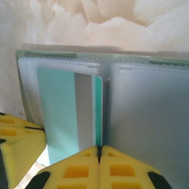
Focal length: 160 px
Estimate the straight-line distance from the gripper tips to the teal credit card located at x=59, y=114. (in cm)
Looks like 3.9 cm.

